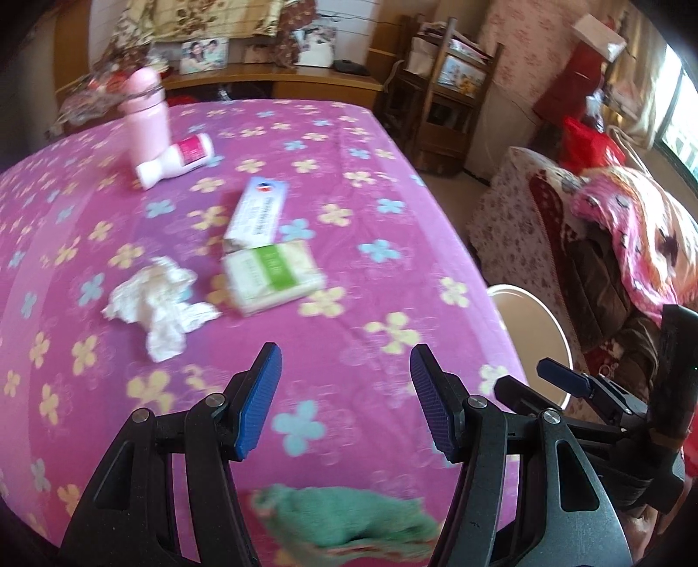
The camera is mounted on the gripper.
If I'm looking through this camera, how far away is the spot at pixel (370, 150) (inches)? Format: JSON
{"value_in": 17.6}
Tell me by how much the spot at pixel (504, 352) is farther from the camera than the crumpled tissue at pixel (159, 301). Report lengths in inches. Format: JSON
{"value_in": 2.9}
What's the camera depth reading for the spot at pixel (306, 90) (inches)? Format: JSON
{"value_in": 41.4}
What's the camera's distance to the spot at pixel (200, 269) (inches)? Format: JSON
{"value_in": 9.1}
